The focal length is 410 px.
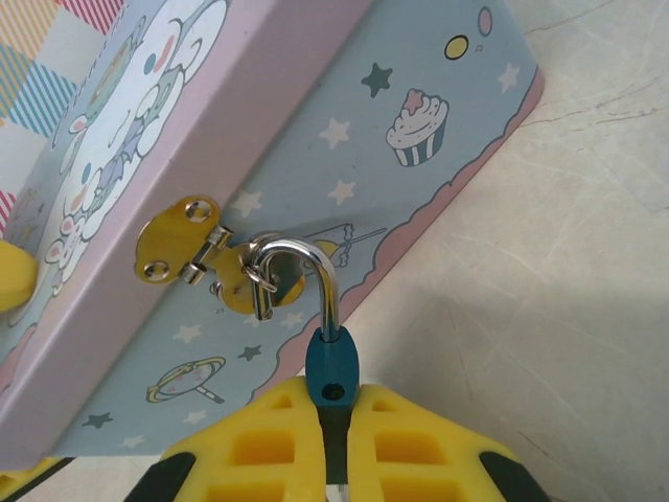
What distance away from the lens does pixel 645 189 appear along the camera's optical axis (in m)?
0.087

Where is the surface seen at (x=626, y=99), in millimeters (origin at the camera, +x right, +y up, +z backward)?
(70, 36, -96)

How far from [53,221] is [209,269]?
0.194 feet

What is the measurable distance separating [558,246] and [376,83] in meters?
0.056

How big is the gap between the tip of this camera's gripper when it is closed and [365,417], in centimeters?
2.0

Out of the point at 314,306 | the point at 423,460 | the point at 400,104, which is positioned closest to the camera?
the point at 423,460

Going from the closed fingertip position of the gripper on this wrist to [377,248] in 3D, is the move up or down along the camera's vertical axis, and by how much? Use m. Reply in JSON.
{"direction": "up", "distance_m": 0.036}

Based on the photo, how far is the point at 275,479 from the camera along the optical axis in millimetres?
59

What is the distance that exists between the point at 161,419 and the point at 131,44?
11.1 cm

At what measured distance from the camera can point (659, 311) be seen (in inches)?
3.12

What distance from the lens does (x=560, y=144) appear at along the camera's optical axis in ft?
0.338

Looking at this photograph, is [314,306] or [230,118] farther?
[314,306]

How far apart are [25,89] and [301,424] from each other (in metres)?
0.652

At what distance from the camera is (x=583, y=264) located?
0.091 metres

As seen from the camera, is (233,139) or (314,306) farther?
(314,306)

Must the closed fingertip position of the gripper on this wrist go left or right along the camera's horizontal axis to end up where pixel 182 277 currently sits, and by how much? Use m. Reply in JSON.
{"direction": "left", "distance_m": 0.033}

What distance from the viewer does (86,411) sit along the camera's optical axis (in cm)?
10.0

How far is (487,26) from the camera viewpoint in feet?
0.297

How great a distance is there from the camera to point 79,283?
0.272ft

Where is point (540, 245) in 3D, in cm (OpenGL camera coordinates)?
(5.1, 0.2, -9.8)

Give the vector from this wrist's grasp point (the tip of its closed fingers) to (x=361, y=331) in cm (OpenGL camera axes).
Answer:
(0.8, 1.1, -3.3)

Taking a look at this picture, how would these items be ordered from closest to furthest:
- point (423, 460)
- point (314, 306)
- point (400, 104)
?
point (423, 460) → point (400, 104) → point (314, 306)

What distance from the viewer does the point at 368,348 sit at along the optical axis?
4.81 inches

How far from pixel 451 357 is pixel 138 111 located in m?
0.097

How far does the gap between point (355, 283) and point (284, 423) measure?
5.6cm

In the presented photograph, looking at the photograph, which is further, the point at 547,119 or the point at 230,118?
the point at 547,119

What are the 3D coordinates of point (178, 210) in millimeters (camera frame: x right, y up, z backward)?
(-30, 8, -80)
